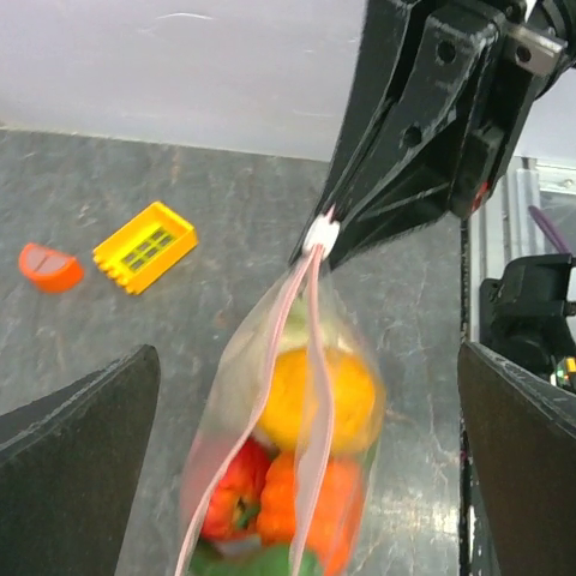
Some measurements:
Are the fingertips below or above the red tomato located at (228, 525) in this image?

In the image, the fingertips are above the red tomato located at (228, 525).

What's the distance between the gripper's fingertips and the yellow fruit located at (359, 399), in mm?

Close to 149 mm.

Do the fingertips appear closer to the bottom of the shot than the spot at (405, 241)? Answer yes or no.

Yes.

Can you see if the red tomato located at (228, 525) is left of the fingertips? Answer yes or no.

Yes

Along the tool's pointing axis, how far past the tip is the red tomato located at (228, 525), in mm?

9 mm along the approach axis.

